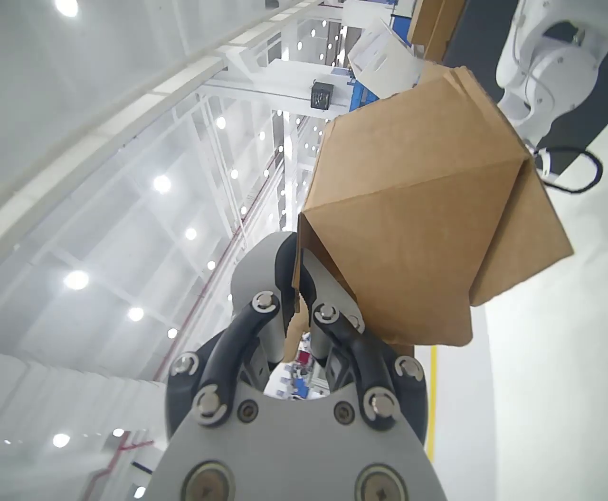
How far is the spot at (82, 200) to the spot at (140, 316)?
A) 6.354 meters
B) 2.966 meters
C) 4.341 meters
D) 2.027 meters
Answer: B
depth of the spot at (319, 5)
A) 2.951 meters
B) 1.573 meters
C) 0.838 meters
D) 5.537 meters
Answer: D
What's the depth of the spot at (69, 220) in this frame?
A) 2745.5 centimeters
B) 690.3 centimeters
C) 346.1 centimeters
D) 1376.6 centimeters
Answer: C
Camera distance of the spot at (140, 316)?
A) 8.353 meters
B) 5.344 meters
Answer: B
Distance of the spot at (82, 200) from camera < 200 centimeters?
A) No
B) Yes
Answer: A
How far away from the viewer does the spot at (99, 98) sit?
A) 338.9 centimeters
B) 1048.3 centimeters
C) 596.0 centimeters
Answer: A
